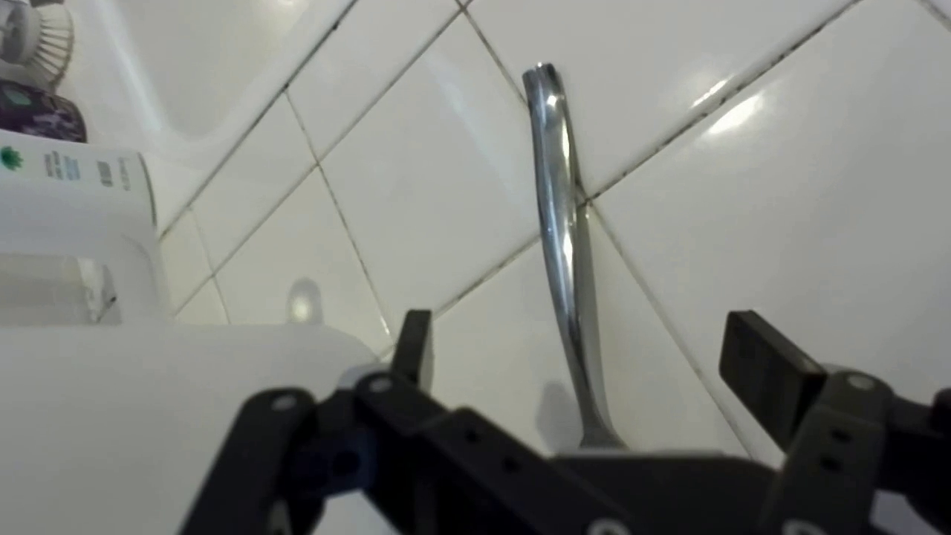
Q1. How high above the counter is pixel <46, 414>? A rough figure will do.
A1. 5 inches.

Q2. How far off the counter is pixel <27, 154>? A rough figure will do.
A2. 3 inches.

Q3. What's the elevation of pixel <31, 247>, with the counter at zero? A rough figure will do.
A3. 5 inches.

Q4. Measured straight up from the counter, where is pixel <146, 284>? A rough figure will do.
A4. 3 inches.

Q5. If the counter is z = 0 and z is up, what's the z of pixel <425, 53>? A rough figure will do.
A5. 0 inches.

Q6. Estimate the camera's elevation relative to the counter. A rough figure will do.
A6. 8 inches.

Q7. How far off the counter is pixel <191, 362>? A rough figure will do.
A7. 3 inches.

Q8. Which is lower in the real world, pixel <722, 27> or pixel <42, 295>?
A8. Pixel <722, 27>.

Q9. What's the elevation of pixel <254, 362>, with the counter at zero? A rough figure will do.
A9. 2 inches.

